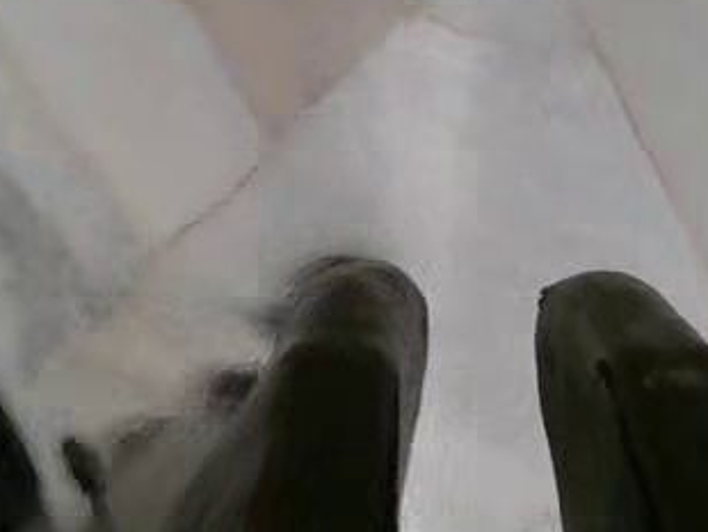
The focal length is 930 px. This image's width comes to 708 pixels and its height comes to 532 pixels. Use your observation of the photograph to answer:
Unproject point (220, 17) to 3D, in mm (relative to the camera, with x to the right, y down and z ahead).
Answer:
(-92, -172, 638)

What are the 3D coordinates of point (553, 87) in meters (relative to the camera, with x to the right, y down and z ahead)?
(0.139, -0.125, 0.636)

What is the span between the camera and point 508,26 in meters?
0.632

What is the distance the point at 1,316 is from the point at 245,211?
189 millimetres

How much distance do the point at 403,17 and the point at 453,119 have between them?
0.259 feet

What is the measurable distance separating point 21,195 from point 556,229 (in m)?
0.376

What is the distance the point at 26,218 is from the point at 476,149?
319mm

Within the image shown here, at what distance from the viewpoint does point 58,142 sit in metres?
0.651

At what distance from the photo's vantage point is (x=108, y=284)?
65.9 centimetres

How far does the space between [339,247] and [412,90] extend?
12.1 cm

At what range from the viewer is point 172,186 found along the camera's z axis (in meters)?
0.651

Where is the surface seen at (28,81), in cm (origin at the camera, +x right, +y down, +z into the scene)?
(-22.6, -12.9, 64.7)

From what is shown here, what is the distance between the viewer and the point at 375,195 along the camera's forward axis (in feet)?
2.118

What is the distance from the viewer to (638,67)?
63.4cm

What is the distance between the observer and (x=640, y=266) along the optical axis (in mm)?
646

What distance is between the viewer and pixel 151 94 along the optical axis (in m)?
0.645

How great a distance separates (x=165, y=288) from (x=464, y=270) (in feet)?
0.694

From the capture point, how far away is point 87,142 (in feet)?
2.133
